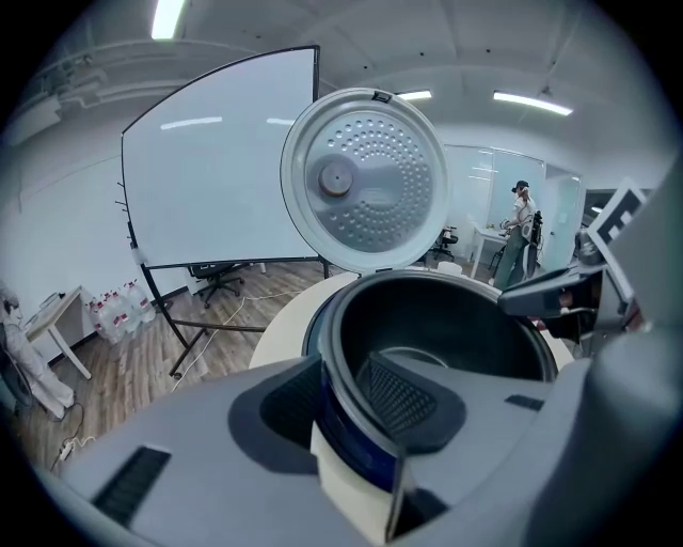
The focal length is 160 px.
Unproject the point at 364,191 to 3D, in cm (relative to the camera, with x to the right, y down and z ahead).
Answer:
(3.1, -11.4, 20.2)

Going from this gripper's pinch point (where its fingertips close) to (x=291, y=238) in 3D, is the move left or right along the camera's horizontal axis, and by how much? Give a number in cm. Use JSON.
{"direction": "left", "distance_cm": 20.9}

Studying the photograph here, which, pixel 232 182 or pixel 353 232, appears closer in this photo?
pixel 353 232

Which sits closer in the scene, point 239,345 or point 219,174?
point 219,174

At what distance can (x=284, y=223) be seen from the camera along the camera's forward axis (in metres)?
0.594

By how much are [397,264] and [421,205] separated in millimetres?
104

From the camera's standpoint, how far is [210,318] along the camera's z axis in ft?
4.768

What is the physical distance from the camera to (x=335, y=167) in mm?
174

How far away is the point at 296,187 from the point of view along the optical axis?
17.0 cm

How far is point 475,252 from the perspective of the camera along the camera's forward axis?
2.814 meters

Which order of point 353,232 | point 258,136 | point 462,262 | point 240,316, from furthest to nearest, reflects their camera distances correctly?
point 462,262
point 240,316
point 258,136
point 353,232

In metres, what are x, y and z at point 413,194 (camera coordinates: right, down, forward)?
(0.111, -0.126, 0.222)

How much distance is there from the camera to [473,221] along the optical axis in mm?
2710

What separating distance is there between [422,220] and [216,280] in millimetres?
2520

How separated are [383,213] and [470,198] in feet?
12.470

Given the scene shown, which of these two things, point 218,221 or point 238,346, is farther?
point 238,346

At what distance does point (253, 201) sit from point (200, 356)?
142.1 cm

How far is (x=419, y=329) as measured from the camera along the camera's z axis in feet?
0.507

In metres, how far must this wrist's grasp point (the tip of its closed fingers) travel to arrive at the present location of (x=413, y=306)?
0.080

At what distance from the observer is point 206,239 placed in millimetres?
590

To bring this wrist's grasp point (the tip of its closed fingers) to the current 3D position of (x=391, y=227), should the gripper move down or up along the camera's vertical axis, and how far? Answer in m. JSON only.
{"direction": "up", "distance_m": 0.128}

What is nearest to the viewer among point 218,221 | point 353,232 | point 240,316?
point 353,232

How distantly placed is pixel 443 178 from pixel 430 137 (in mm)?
70

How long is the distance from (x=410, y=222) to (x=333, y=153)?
0.501ft

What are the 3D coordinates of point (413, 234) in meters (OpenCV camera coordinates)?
(0.118, -0.069, 0.248)

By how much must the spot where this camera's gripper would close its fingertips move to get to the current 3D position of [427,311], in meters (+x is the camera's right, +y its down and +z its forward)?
(0.080, -0.017, 0.042)

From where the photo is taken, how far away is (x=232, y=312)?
1567mm
